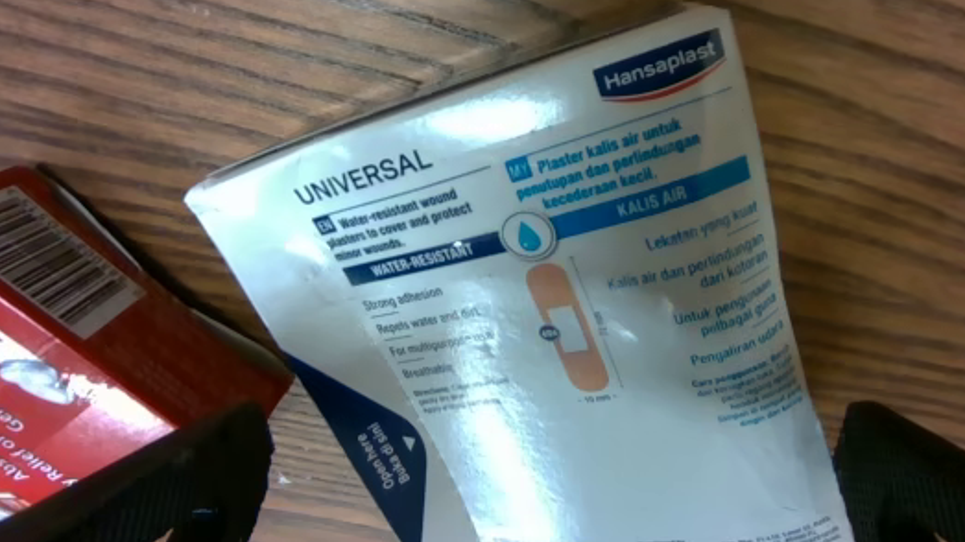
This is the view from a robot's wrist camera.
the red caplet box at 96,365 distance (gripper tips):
81 mm
